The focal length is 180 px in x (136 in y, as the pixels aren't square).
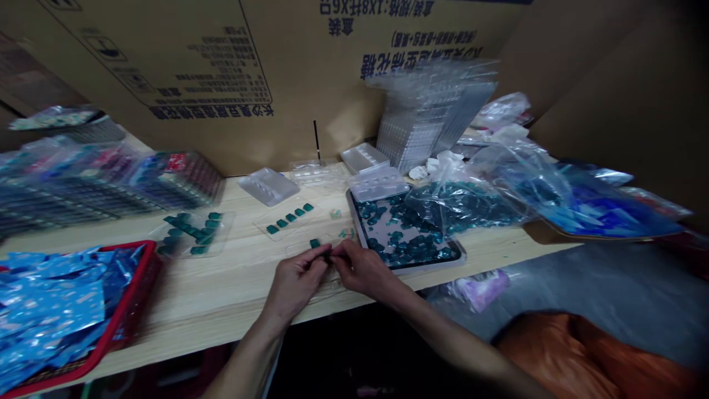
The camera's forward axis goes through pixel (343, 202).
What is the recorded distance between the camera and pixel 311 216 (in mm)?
452

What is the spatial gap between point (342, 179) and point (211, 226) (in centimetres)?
36.4

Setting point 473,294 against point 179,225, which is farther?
point 473,294

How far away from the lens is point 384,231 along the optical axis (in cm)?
41.6

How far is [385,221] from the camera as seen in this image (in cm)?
44.3

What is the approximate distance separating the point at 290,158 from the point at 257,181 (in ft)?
0.423

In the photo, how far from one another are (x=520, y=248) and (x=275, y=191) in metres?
0.613

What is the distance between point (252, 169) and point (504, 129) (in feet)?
3.147

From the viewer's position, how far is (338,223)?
1.419 feet

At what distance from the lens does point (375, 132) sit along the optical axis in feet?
1.838

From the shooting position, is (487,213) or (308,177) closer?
(487,213)

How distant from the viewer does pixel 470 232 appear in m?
0.400

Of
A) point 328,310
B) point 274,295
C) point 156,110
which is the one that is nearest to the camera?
point 274,295

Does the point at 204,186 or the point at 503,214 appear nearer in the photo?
the point at 503,214

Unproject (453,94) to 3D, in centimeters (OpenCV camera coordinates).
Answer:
(22.9, -29.9, 36.8)

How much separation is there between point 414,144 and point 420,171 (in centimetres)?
11.0

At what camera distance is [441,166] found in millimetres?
501

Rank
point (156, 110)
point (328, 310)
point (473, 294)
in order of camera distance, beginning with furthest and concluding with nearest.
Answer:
point (473, 294) → point (156, 110) → point (328, 310)

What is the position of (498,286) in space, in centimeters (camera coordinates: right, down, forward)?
(41.8, 30.4, 47.5)

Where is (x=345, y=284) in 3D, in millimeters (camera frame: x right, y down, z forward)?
(2, 154, 250)

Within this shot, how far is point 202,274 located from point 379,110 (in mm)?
674

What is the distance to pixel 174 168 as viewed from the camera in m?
0.401

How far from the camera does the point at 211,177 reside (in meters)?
0.486
